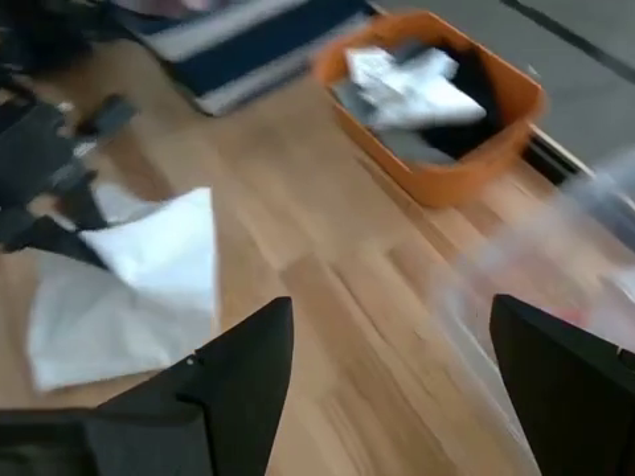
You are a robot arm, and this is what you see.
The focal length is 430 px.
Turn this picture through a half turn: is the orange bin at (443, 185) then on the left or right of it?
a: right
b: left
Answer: b
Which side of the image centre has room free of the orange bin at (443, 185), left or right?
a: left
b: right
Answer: a
